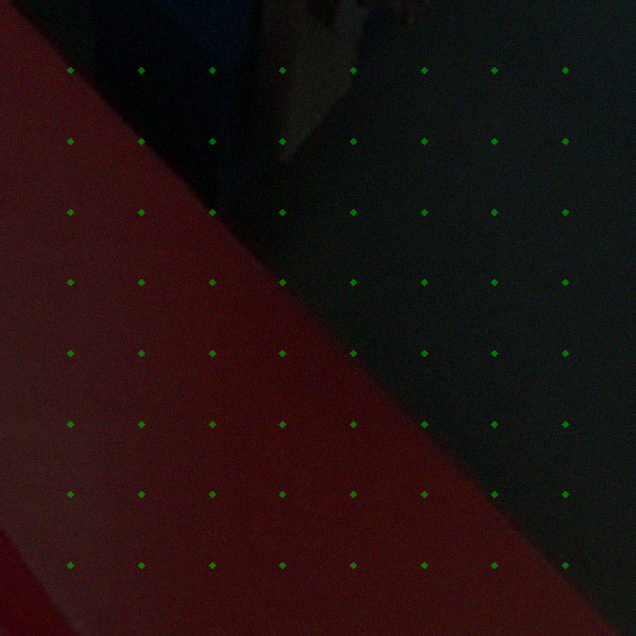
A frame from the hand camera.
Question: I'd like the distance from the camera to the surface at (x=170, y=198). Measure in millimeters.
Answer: approx. 85 mm

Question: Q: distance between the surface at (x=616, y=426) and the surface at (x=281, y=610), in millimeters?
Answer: approx. 89 mm

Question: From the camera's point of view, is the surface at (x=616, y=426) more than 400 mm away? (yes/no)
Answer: no

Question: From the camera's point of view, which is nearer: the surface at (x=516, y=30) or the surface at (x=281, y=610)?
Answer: the surface at (x=281, y=610)

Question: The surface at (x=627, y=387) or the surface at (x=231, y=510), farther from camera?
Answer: the surface at (x=627, y=387)

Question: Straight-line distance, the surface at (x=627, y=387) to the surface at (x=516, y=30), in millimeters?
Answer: approx. 58 mm

